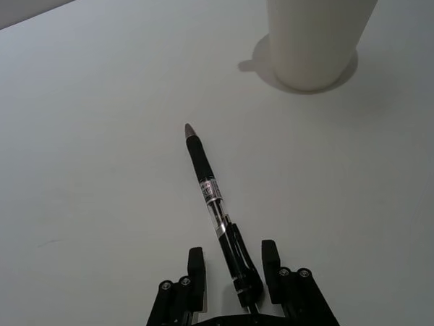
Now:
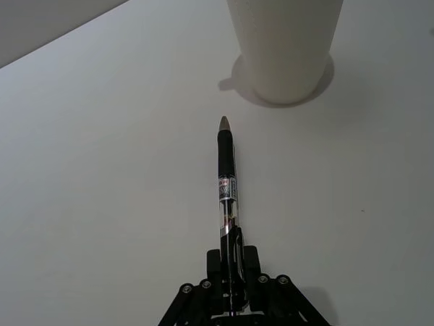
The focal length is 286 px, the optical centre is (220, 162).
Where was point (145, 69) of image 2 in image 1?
[161, 42]
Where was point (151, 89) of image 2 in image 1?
[167, 63]
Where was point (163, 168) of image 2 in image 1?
[176, 146]
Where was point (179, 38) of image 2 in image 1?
[198, 14]
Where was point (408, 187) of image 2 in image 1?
[427, 186]
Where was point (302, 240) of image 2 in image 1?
[318, 229]
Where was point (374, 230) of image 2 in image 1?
[391, 225]
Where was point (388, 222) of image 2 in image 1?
[405, 218]
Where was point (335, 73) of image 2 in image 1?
[359, 65]
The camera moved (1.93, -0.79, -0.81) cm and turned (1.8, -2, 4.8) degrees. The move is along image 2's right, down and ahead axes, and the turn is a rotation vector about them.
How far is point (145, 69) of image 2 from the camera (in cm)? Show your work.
Match in image 1: (161, 42)
Lens distortion: small
With the camera's turn undone = (161, 42) rotated by (-1.8, 2, -4.8) degrees = (163, 58)
Parallax in x = 163 - 145 = 18 px
Pixels from centre = 163 - 220 = -57 px
Depth = (focal length · move right - pixels from centre · move ahead) / parallax = (286 · 1.93 - (-57) · (-0.81)) / 18 = (551.98 - 46.17) / 18 = 505.81 / 18 = 28.1 cm
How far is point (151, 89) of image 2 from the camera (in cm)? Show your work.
Match in image 1: (167, 63)
Lens distortion: small
With the camera's turn undone = (167, 63) rotated by (-1.8, 2, -4.8) degrees = (170, 78)
Parallax in x = 170 - 151 = 19 px
Pixels from centre = 170 - 220 = -50 px
Depth = (focal length · move right - pixels from centre · move ahead) / parallax = (286 · 1.93 - (-50) · (-0.81)) / 19 = (551.98 - 40.5) / 19 = 511.48 / 19 = 26.9 cm
